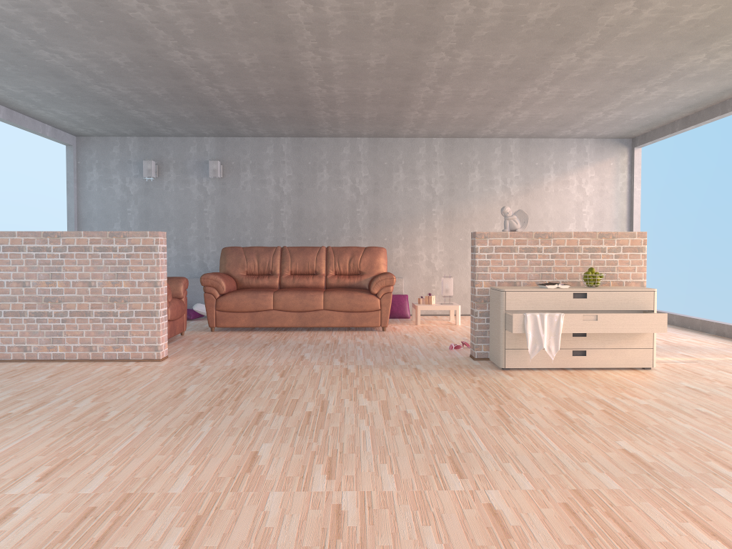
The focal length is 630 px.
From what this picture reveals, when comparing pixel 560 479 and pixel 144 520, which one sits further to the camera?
pixel 560 479

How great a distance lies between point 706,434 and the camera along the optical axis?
3.08 m

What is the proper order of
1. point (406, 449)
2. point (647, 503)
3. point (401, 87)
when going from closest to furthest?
point (647, 503) → point (406, 449) → point (401, 87)

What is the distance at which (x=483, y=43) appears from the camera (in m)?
4.80

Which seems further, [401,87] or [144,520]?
[401,87]

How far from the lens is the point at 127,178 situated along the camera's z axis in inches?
343

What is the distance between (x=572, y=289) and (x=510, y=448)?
218cm

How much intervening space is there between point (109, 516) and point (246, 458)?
2.28 ft

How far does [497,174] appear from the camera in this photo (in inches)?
347

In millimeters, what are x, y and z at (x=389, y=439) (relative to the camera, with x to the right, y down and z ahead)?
(110, 783, 3011)

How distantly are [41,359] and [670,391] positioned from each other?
15.4ft

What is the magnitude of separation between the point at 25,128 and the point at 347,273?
413 centimetres

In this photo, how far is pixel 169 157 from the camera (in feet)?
28.6

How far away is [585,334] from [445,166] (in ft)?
14.7

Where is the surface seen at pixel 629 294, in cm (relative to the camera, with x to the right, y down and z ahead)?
(197, 15, 475)

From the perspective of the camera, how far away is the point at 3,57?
515cm

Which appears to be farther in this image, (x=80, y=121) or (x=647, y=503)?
(x=80, y=121)

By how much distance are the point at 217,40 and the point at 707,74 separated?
167 inches

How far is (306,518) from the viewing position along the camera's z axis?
211cm

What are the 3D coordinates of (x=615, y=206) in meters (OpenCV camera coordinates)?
(3.48, -0.95, 8.86)

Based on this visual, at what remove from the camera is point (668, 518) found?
211 cm

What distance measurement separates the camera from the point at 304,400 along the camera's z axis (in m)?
3.79

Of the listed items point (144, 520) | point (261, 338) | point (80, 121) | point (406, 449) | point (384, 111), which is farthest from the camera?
point (80, 121)
